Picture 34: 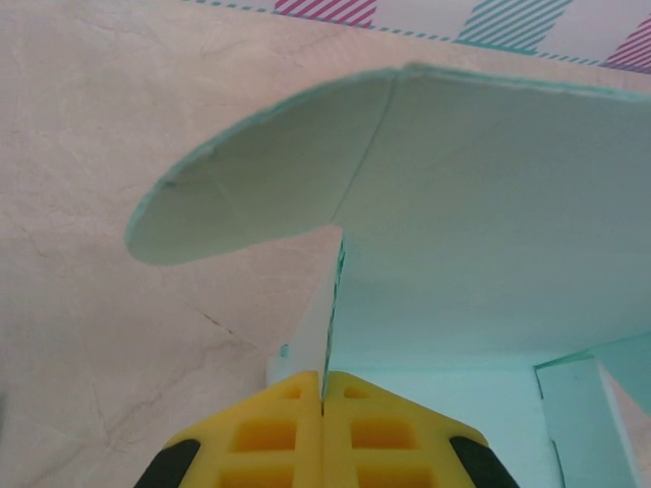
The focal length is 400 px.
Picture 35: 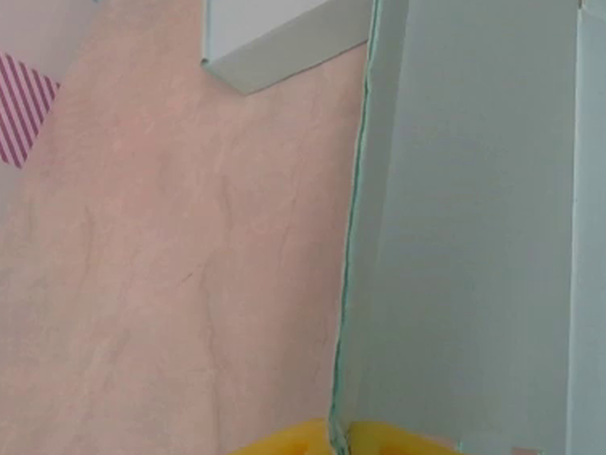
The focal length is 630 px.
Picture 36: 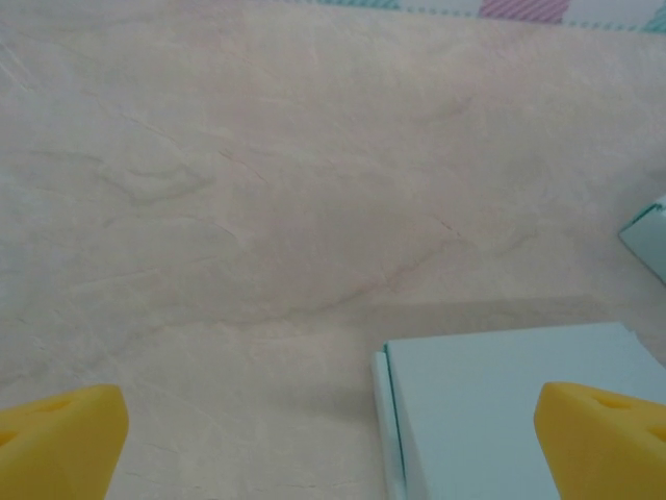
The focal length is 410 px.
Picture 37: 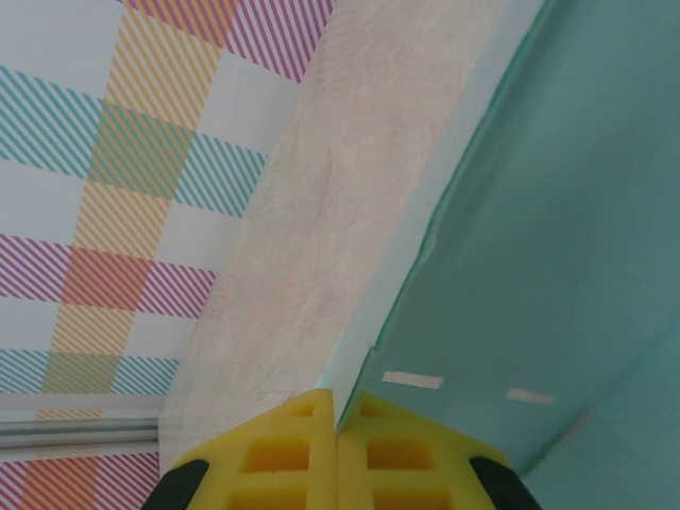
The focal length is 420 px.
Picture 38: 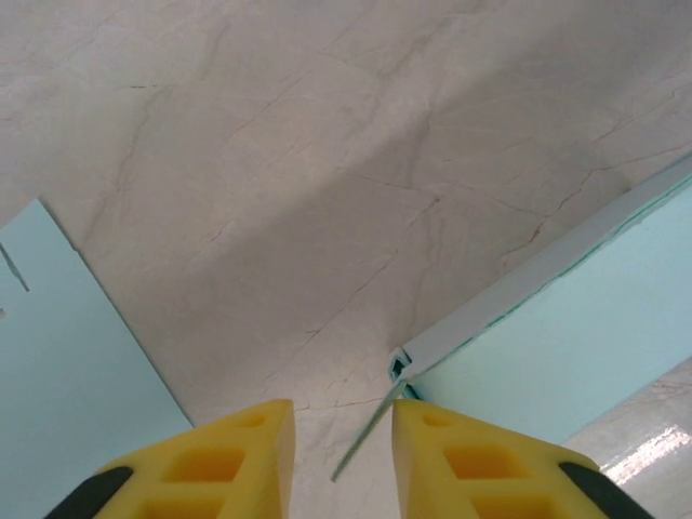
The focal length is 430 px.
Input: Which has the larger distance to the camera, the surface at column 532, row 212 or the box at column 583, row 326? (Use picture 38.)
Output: The surface at column 532, row 212.
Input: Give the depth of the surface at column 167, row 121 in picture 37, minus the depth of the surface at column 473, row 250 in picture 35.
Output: 28.9 centimeters.
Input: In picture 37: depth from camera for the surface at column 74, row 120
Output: 39.4 centimeters.
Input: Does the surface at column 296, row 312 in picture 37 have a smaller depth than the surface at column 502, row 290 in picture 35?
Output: Nope.
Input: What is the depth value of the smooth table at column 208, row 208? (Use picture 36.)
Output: 31.9 centimeters.
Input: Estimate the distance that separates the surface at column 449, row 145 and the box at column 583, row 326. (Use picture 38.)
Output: 14.9 centimeters.
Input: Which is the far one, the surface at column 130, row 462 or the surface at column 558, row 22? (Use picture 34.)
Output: The surface at column 558, row 22.
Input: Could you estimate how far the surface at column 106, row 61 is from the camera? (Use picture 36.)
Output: 39.0 centimeters.
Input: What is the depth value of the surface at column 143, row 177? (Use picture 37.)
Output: 44.8 centimeters.
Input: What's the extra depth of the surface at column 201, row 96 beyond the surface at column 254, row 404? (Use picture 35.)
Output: 11.5 centimeters.
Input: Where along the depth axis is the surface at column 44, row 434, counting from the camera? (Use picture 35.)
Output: 43.6 centimeters.
